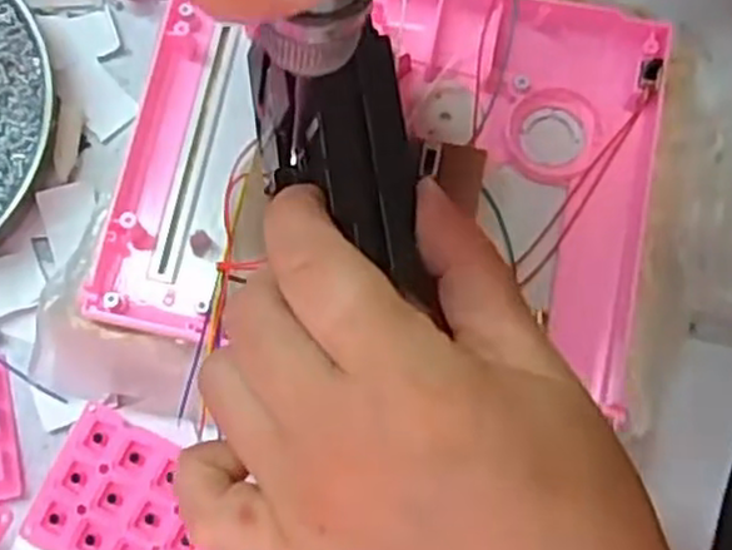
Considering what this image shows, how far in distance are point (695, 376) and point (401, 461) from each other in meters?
0.157

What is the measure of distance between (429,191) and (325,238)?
0.046 meters

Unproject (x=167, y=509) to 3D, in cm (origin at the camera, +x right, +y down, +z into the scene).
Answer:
(-6.5, 7.7, 28.3)

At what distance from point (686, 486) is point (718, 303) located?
0.062 m

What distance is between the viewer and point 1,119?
0.304 meters

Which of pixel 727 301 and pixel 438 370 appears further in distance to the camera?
pixel 727 301

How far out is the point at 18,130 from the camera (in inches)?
11.96

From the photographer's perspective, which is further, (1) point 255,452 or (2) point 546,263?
(2) point 546,263

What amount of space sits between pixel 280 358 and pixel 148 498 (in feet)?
0.326

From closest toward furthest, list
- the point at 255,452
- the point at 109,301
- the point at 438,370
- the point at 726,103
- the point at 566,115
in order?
1. the point at 438,370
2. the point at 255,452
3. the point at 109,301
4. the point at 566,115
5. the point at 726,103

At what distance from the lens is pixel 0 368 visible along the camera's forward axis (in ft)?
0.968

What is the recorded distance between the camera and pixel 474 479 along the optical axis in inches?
7.98

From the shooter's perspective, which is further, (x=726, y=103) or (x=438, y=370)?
(x=726, y=103)

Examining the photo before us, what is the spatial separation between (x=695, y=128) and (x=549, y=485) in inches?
5.80

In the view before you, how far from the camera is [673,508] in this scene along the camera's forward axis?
30.7cm

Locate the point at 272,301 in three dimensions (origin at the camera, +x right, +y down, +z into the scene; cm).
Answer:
(-2.4, 0.7, 22.1)

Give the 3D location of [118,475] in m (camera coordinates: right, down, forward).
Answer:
(-0.082, 0.066, 0.283)

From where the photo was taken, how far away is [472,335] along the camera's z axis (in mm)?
237

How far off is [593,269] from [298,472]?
124 millimetres

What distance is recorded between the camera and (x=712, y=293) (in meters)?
0.298

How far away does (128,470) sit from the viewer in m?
0.284

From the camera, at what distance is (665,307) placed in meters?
0.287

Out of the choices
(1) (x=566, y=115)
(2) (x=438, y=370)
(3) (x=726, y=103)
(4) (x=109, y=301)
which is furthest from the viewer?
(3) (x=726, y=103)
